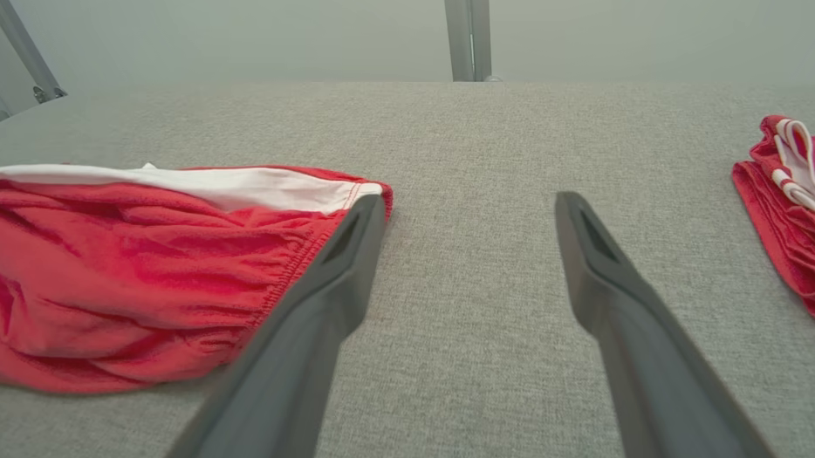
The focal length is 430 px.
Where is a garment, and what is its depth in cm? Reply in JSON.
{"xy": [94, 278], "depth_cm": 18.1}
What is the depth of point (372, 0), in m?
0.73
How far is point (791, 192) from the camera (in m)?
0.23
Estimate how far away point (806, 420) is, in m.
0.16
